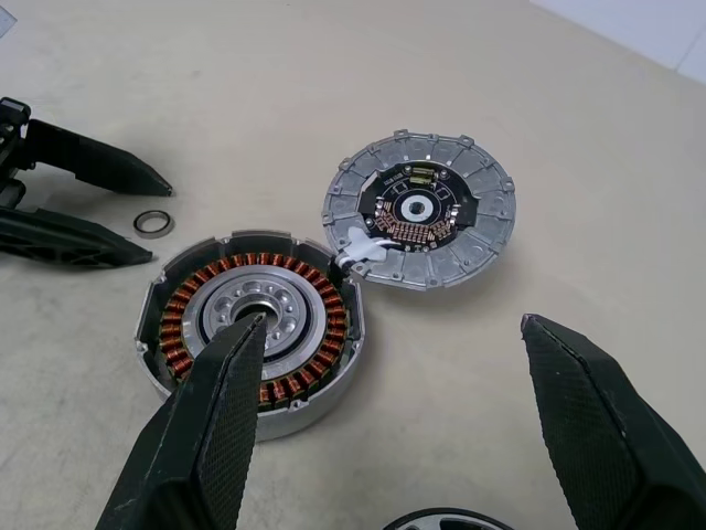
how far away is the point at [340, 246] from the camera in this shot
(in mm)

198 mm.

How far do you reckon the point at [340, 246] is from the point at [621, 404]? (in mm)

140 mm.

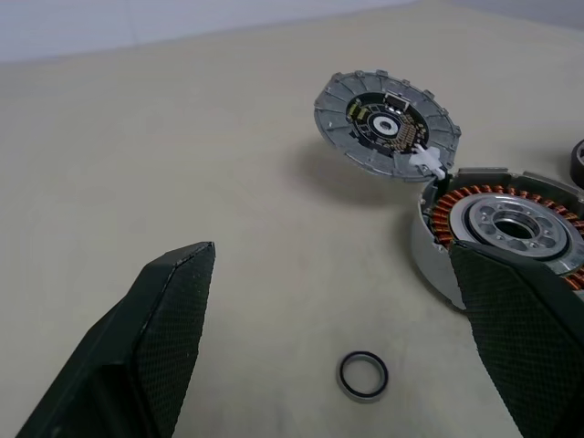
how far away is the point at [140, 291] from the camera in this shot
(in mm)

69 mm.

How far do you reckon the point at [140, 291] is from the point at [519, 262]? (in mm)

78 mm.

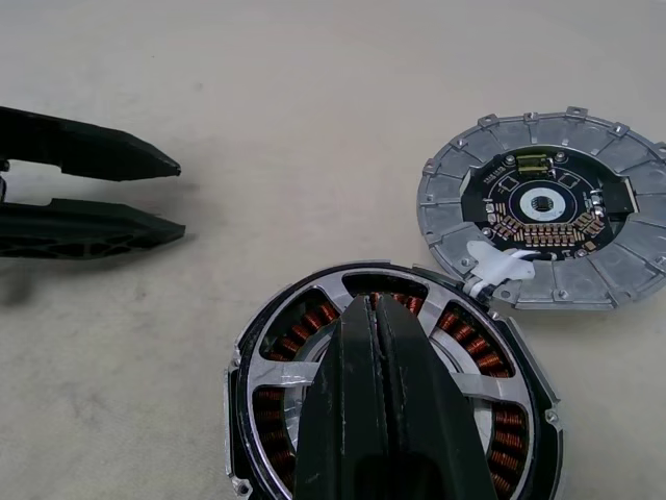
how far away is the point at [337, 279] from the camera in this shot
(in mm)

124 mm.

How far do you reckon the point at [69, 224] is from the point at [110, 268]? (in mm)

38 mm.

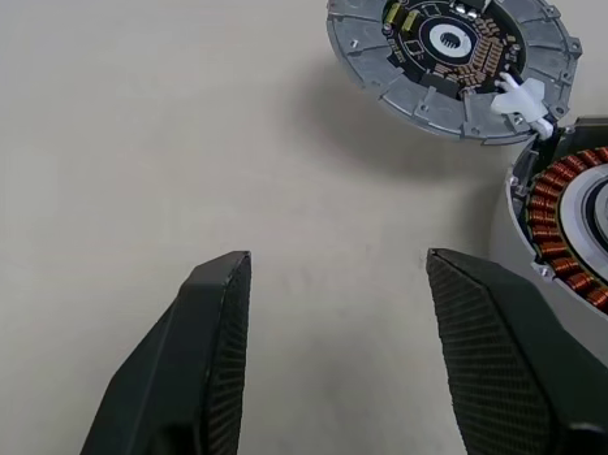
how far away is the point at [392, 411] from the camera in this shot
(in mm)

132 mm.

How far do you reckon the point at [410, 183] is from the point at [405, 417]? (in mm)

86 mm.

